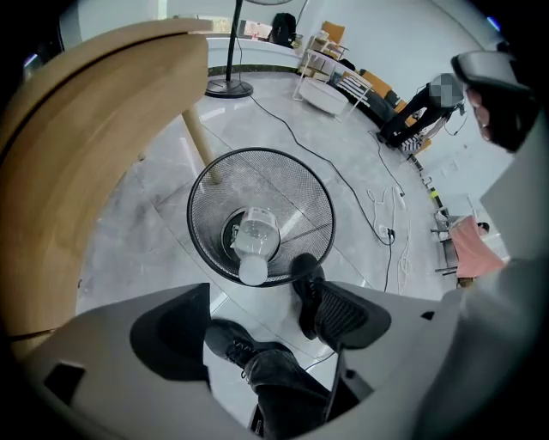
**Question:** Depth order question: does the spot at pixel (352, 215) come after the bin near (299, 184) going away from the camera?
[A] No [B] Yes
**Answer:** [B] Yes

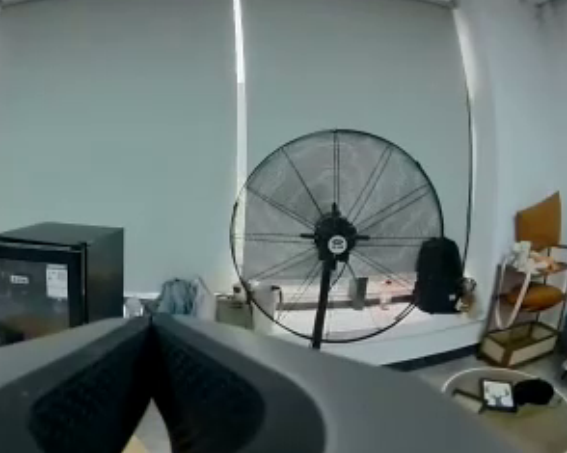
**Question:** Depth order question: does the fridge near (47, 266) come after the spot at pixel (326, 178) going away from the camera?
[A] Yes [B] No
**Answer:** [B] No

